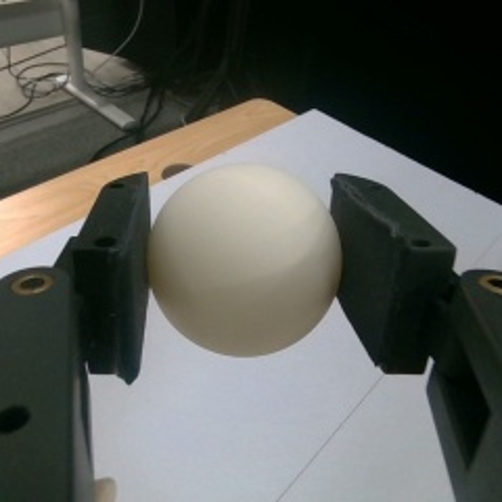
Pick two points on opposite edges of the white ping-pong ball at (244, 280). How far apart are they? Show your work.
Real size ≈ 4.5 cm
Edge pixels: (244, 166), (244, 356)
Size in the image = 356 − 166 = 190 px
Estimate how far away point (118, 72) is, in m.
2.258
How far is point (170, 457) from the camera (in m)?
0.296
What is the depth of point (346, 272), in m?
0.105
